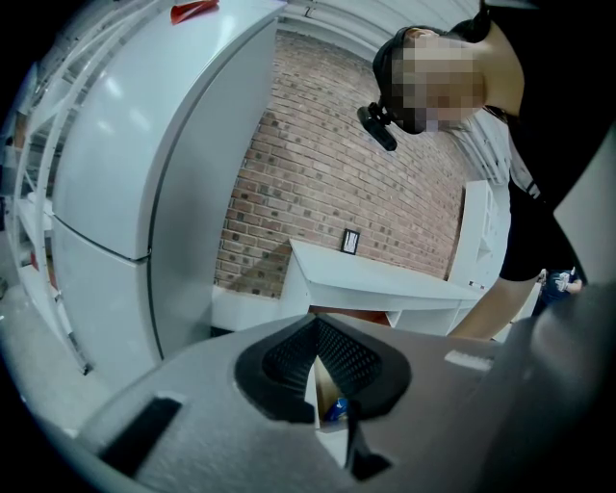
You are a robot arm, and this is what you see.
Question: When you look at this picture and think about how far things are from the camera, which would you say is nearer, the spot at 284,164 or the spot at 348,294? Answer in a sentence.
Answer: The spot at 348,294 is the nearer one.

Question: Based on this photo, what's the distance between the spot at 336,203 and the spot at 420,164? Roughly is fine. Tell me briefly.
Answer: Roughly 92 cm in a straight line.

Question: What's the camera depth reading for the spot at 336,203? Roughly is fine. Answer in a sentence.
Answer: It's roughly 87 cm from the lens.

